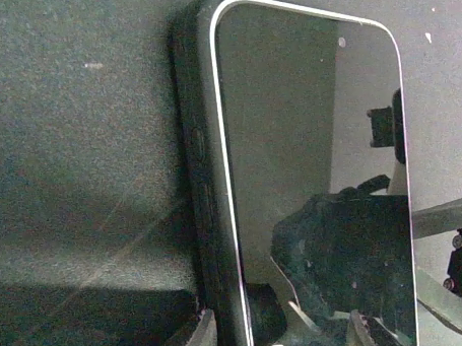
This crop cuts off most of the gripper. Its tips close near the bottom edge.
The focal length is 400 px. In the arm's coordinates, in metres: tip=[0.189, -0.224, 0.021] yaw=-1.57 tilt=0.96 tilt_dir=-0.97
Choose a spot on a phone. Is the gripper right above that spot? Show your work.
Phone: pixel (290, 87)
Where the gripper would land: (279, 337)
Error right in the image ≈ 0.001 m
Error up in the image ≈ 0.060 m
Image right, in the arm's axes = (cos(yaw), sin(yaw)) = (cos(-1.57), sin(-1.57)) = (0.001, -1.000)
Image up, in the arm's axes = (-sin(yaw), cos(yaw)) = (1.000, 0.001)
Move = error right · image right + error up · image up = 0.001 · (0.001, -1.000) + 0.060 · (1.000, 0.001) = (0.060, -0.001) m
Goal = tip + move = (0.189, -0.224) + (0.060, -0.001) = (0.249, -0.225) m
Length of the move = √(0.060² + (-0.001)²) = 0.060 m
Lined up (within 0.02 m)? 0.060 ≥ 0.02, so no
